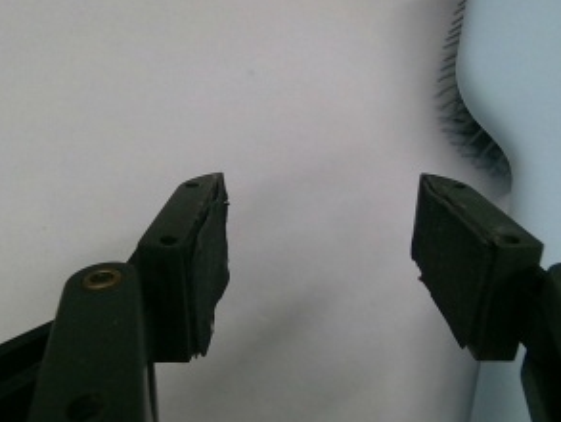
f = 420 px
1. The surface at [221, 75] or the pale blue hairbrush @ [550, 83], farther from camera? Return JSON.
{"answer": "surface at [221, 75]"}
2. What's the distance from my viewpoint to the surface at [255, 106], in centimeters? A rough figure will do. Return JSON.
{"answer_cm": 18}
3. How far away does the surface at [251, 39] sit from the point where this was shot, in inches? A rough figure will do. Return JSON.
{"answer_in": 8}
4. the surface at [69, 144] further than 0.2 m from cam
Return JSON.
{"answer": false}
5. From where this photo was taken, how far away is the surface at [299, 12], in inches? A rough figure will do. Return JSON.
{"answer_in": 8}
